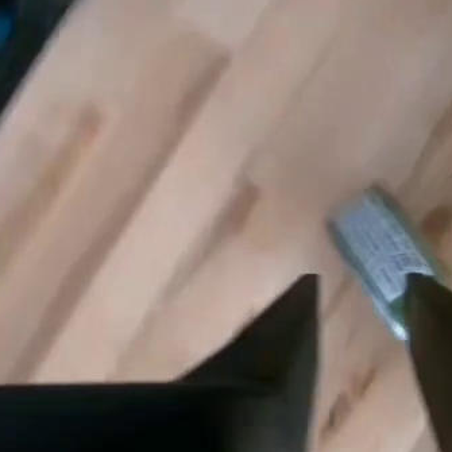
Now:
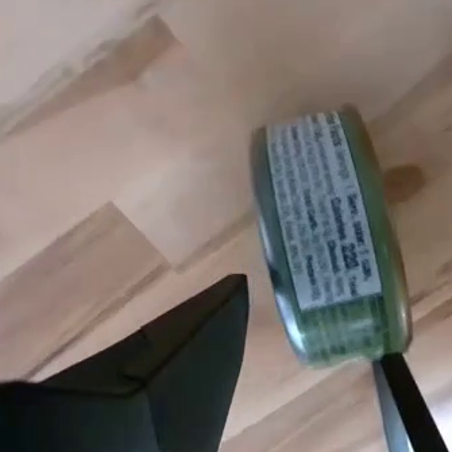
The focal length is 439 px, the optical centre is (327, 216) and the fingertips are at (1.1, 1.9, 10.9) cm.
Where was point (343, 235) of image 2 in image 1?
[397, 248]
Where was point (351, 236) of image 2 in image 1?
[402, 248]
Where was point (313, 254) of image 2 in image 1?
[384, 265]
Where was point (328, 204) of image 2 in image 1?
[382, 234]
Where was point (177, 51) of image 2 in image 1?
[263, 195]
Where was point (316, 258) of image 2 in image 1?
[386, 267]
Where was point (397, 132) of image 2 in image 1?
[421, 188]
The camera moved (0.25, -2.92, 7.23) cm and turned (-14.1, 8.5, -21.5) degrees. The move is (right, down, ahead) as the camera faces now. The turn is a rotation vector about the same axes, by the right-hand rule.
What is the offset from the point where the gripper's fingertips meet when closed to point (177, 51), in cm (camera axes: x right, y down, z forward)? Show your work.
In image 1: (263, 195)
Lens distortion: small
With the camera's turn undone = (263, 195) rotated by (14.1, -8.5, 21.5) degrees = (225, 46)
Shift in x = 225 - 177 = 48 px
Pixels from centre = 225 - 327 = -102 px
Depth = (focal length * move right - pixels from centre * move ahead) / shift = (439 * 0.25 - (-102) * 7.23) / 48 = (109.75 - (-737.46)) / 48 = 847.21 / 48 = 17.7 cm
Right of the camera = (x - centre x) * depth / focal length = (177 - 327) * 17.7 / 439 = -6.0 cm
Down from the camera = (y - centre y) * depth / focal length = (51 - 216) * 17.7 / 439 = -6.7 cm
Offset = (right, down, depth) - fingertips = (-6.0, -6.7, 17.7) - (1.1, 1.9, 10.9) = (-7.1, -8.6, 6.8) cm
Between the fingers? no
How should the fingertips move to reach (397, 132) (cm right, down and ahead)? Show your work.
In image 1: (421, 188)
Lens distortion: small
With the camera's turn undone = (421, 188) rotated by (14.1, -8.5, 21.5) degrees = (382, 106)
Shift in y = 106 - 132 = -26 px
Pixels from centre = 106 - 216 = -110 px
Depth = (focal length * move down - pixels from centre * move ahead) / shift = (439 * (-2.92) - (-110) * 7.23) / (-26) = (-1281.88 - (-795.3)) / (-26) = -486.58 / (-26) = 18.7 cm
Right of the camera = (x - centre x) * depth / focal length = (397 - 327) * 18.7 / 439 = 3.0 cm
Down from the camera = (y - centre y) * depth / focal length = (132 - 216) * 18.7 / 439 = -3.6 cm
Offset = (right, down, depth) - fingertips = (3.0, -3.6, 18.7) - (1.1, 1.9, 10.9) = (1.9, -5.5, 7.8) cm
Between the fingers? no
